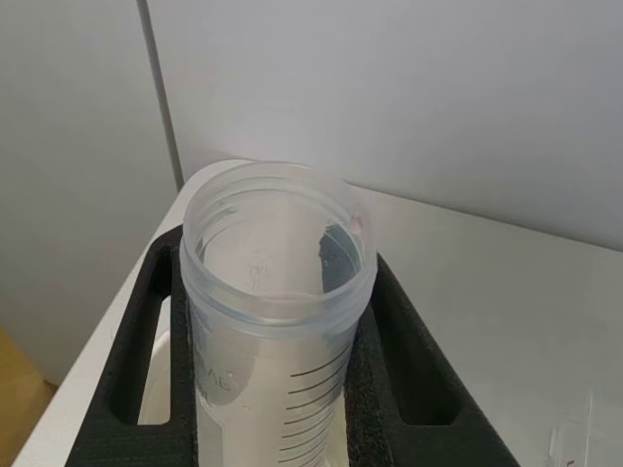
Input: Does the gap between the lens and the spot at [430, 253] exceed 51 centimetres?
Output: no
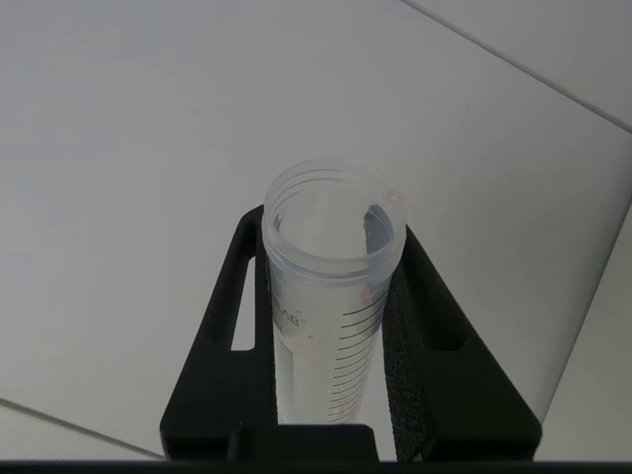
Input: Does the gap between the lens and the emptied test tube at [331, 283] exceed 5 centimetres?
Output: yes
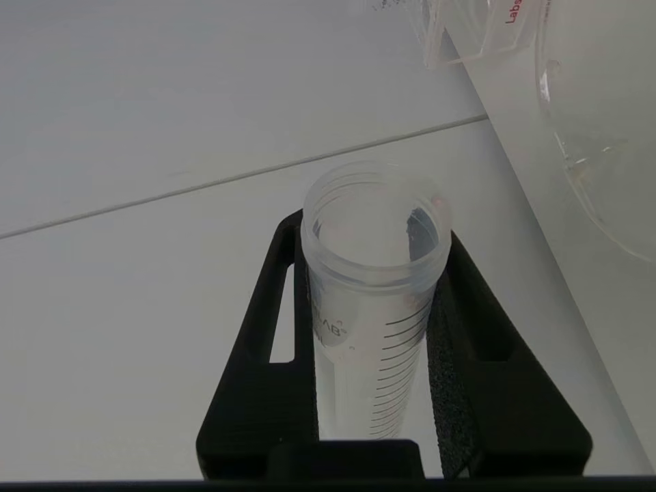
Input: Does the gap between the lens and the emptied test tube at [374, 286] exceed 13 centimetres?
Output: no
